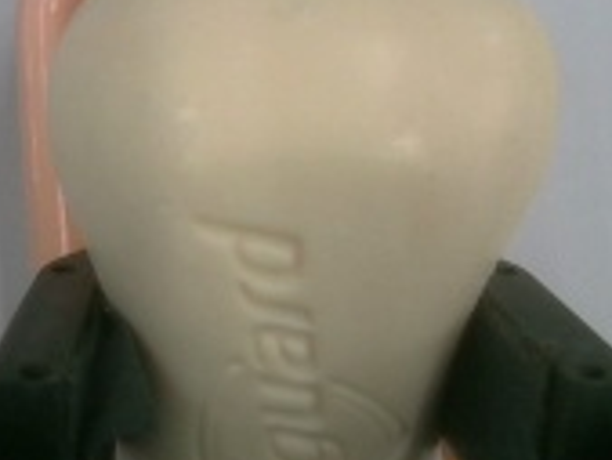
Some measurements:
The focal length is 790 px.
how far is it the soap bar located at 306,269 to the spot at pixel 610,139
Roughly 0.143 m.
Find the distance between the spot at pixel 182,172 and the camera.
The camera is 0.074 m from the spot at pixel 182,172.
the depth at the spot at pixel 610,139?
Close to 0.199 m.
how far is the spot at pixel 143,186 from the spot at pixel 63,150 in real life
approx 0.012 m
